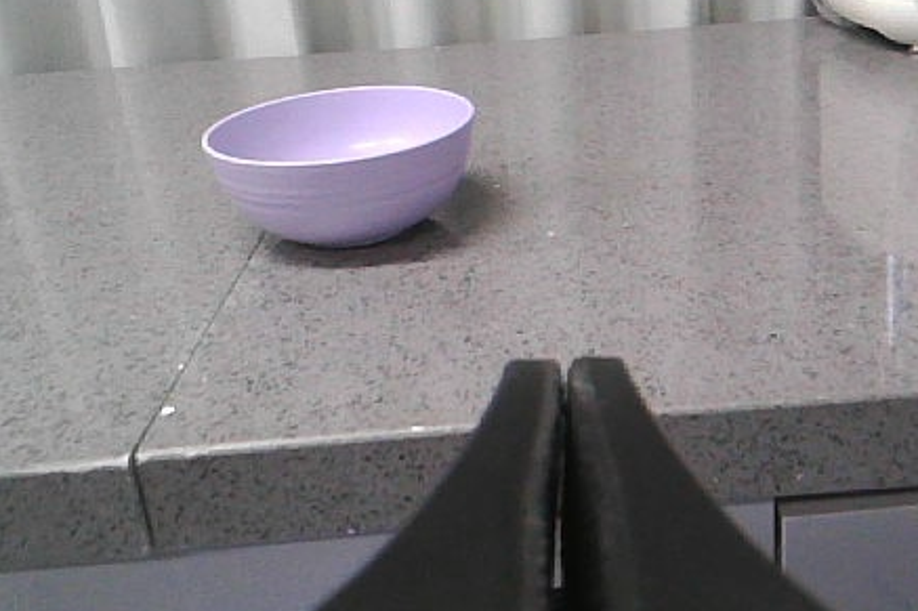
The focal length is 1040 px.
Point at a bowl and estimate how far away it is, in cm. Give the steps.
Position in the image: (337, 166)
Edges: (220, 178), (467, 156)
Span in the image = √((467 - 220)² + (178 - 156)²) = 248 px
True span ≈ 11.7 cm
Distance = focal length × true span / span in the image = 1040 × 11.7 / 248 = 49.1 cm
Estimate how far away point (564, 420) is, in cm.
10.0
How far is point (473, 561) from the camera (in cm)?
7.6
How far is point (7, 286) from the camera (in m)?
0.510
